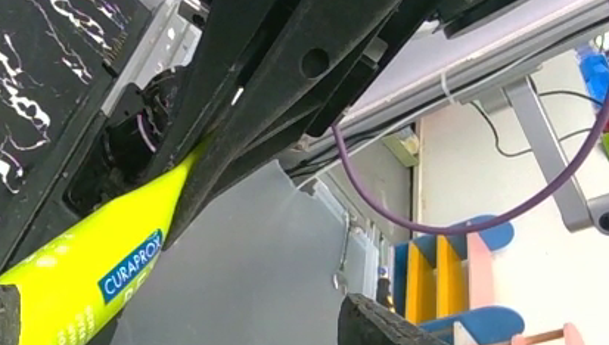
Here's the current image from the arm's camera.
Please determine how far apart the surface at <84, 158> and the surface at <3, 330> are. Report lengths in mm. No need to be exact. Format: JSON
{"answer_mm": 508}
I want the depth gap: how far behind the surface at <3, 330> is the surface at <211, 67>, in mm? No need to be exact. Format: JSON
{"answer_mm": 81}
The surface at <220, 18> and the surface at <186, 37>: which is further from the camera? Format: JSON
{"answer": "surface at <186, 37>"}
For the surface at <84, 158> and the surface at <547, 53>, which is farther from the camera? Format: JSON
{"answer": "surface at <547, 53>"}
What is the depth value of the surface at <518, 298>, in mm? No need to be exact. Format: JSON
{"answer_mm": 2760}
